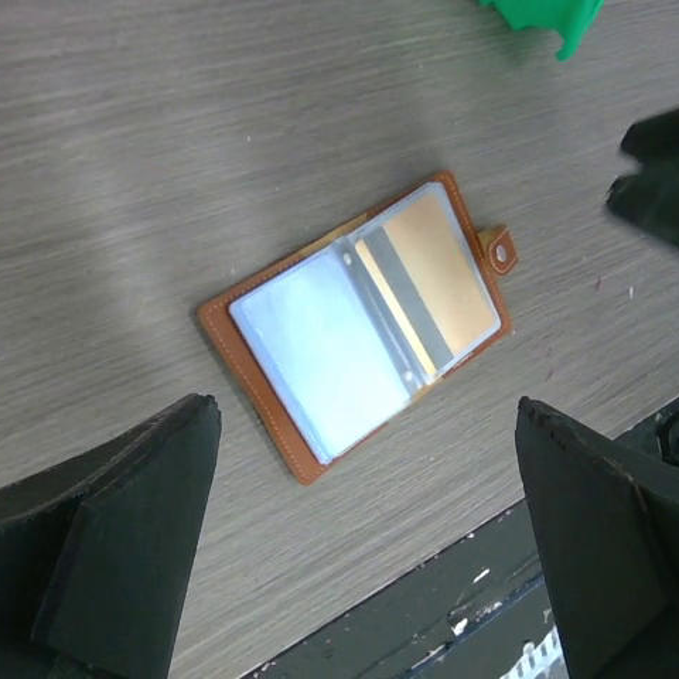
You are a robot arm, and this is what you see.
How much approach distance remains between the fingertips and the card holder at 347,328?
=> 4.1 in in the pointing direction.
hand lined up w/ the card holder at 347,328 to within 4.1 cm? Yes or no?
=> no
